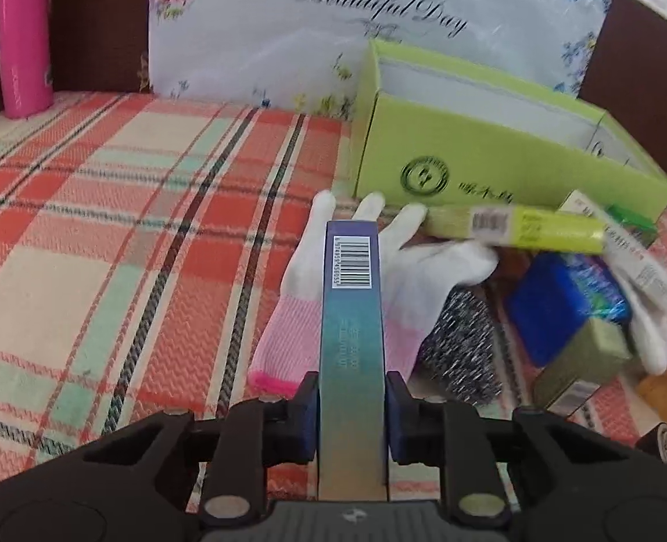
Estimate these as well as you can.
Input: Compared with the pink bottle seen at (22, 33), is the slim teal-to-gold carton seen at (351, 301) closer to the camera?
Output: Yep.
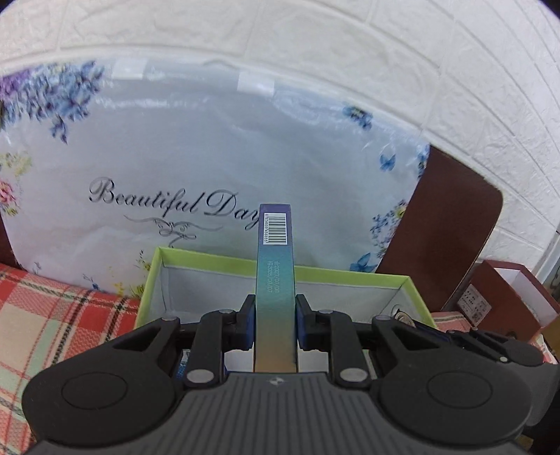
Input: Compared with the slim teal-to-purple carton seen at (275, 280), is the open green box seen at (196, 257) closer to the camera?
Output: Nope.
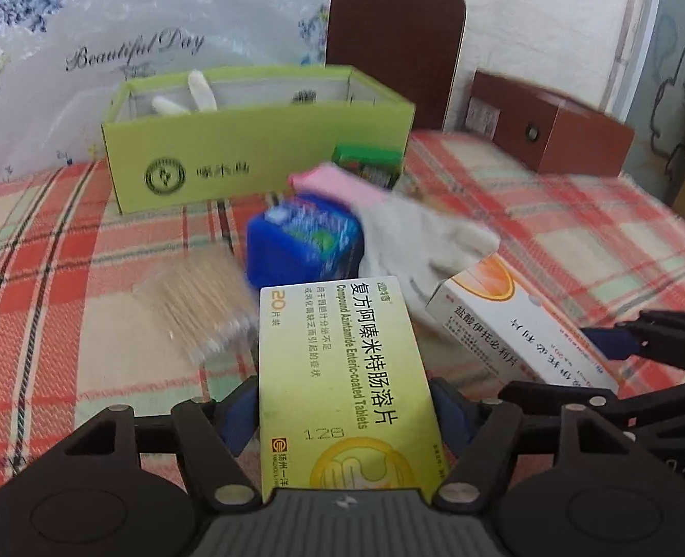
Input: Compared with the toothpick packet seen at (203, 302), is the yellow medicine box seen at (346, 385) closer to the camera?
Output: Yep.
